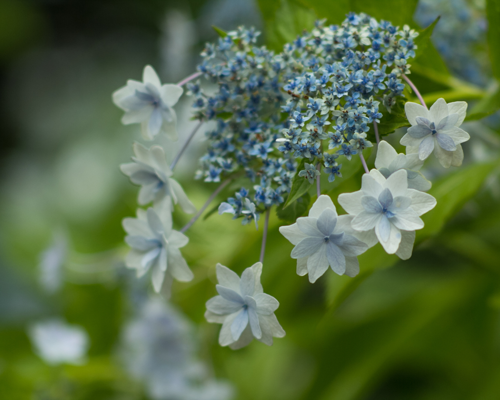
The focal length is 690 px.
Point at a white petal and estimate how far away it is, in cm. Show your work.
Position in the image: (317, 264)
Opposite edges: (311, 283), (323, 245)
Size in pixels = √((323 − 311)² + (283 − 245)²) = 40 px
Actual size ≈ 1.7 cm
Depth = focal length × actual size / size in pixels = 690 × 1.7 / 40 = 29.3 cm
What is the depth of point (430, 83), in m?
0.42
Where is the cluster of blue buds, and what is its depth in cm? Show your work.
Position in the image: (245, 118)
Opposite edges: (234, 31), (255, 220)
Size in pixels = √((255 − 234)² + (220 − 31)²) = 190 px
Actual size ≈ 9.3 cm
Depth = focal length × actual size / size in pixels = 690 × 9.3 / 190 = 33.8 cm
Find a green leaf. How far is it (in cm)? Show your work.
Position in the image: (298, 185)
Opposite edges: (285, 208), (307, 159)
Size in pixels = √((307 − 285)² + (208 − 159)²) = 54 px
Actual size ≈ 2.3 cm
Depth = focal length × actual size / size in pixels = 690 × 2.3 / 54 = 29.4 cm
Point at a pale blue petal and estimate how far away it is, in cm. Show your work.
Position in the image: (335, 258)
Opposite edges: (329, 242), (342, 274)
Size in pixels = √((342 − 329)² + (274 − 242)²) = 35 px
Actual size ≈ 1.4 cm
Depth = focal length × actual size / size in pixels = 690 × 1.4 / 35 = 27.6 cm
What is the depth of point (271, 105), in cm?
34.3
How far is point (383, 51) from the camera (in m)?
0.31
